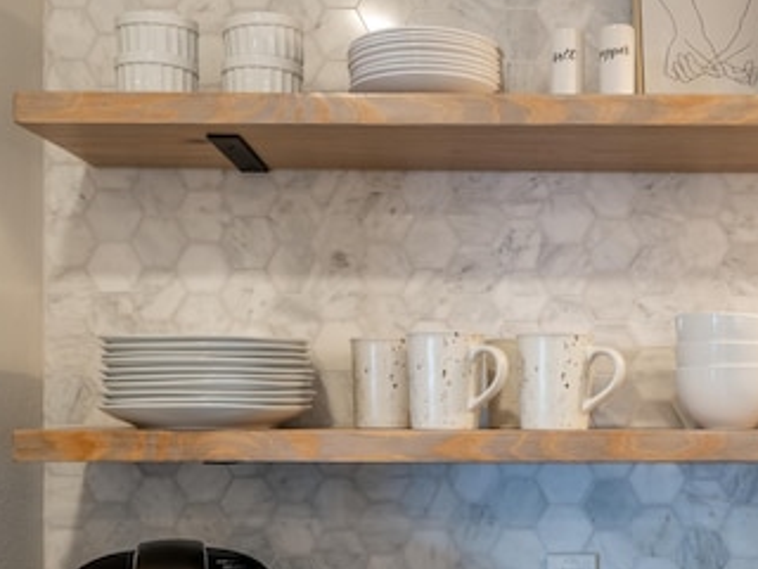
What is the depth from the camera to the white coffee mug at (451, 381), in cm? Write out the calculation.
Edge pixels: (407, 376), (509, 376)
Physical size across the view ~ 12.5 cm
Apparent size = 509 - 407 = 102 px
Focal length ~ 940 px
Depth = focal length * physical size / apparent size = 940 * 12.5 / 102 = 115.2 cm
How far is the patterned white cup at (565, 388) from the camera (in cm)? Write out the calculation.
Edge pixels: (520, 376), (625, 376)
Physical size across the view ~ 13.0 cm
Apparent size = 625 - 520 = 105 px
Depth = focal length * physical size / apparent size = 940 * 13.0 / 105 = 116.4 cm
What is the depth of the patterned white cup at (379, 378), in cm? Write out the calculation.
Edge pixels: (378, 338), (381, 429)
Physical size across the view ~ 11.6 cm
Apparent size = sqrt((381 - 378)**2 + (429 - 338)**2) = 91 px
Depth = focal length * physical size / apparent size = 940 * 11.6 / 91 = 119.8 cm
